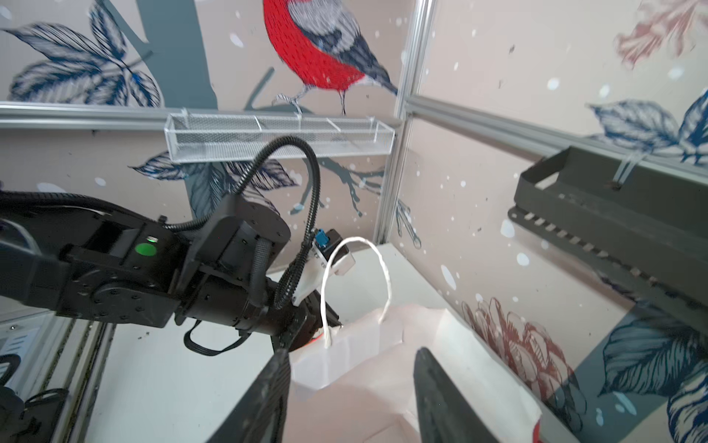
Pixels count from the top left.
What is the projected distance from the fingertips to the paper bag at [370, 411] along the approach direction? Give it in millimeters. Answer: 145
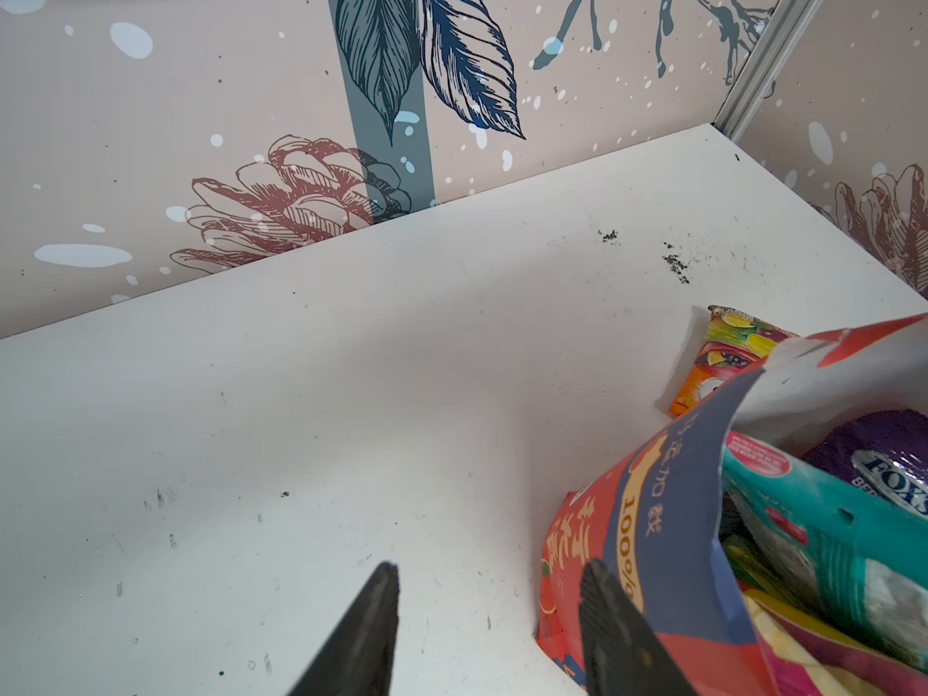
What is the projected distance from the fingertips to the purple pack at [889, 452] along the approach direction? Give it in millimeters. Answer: 93
